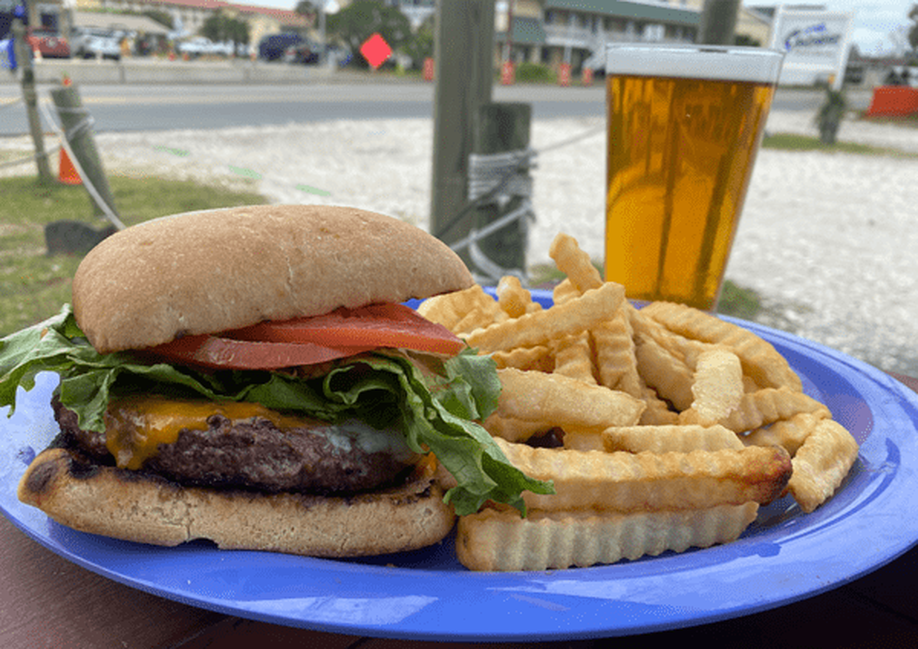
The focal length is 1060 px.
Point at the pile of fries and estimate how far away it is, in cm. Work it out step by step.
Location: (634, 424)
Opposite edges: (423, 314), (845, 473)
Size in pixels = sqrt((845 - 423)^2 + (473 - 314)^2) = 451 px
Real size: about 13.3 cm
Distance = focal length * real size / size in pixels = 1060 * 13.3 / 451 = 31.3 cm
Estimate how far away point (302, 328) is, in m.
0.30
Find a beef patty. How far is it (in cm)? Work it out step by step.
Location: (270, 453)
Opposite edges: (61, 429), (413, 463)
Size in pixels = sqrt((413 - 61)^2 + (463 - 429)^2) = 354 px
Real size: about 9.6 cm
Distance = focal length * real size / size in pixels = 1060 * 9.6 / 354 = 28.7 cm
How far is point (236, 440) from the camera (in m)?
0.28
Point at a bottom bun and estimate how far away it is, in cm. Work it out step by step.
Location: (234, 510)
Opposite edges: (17, 492), (449, 528)
Size in pixels = sqrt((449 - 17)^2 + (528 - 492)^2) = 433 px
Real size: about 11.5 cm
Distance = focal length * real size / size in pixels = 1060 * 11.5 / 433 = 28.2 cm
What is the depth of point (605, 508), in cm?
27.9
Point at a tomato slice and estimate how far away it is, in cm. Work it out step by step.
Location: (314, 340)
Opposite edges: (152, 352), (461, 340)
Size in pixels = sqrt((461 - 152)^2 + (352 - 340)^2) = 309 px
Real size: about 8.7 cm
Distance = focal length * real size / size in pixels = 1060 * 8.7 / 309 = 29.8 cm
